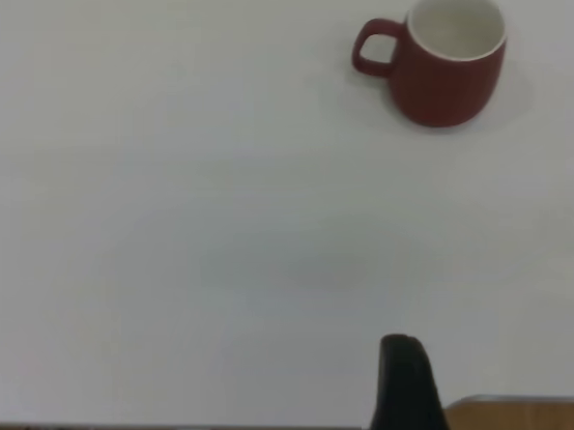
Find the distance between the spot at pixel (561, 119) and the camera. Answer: About 574 mm.
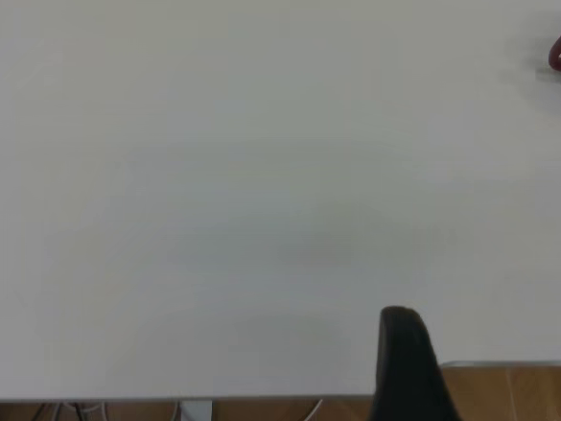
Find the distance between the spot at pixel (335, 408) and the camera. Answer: About 1270 mm.
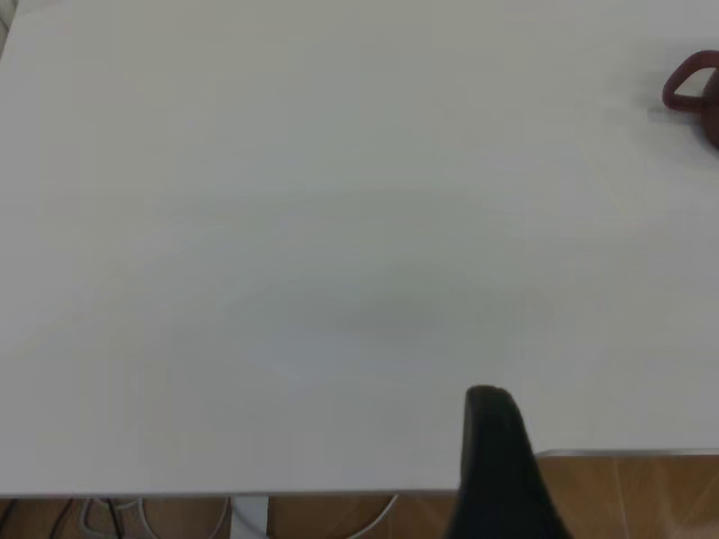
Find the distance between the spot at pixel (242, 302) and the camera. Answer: About 521 mm.
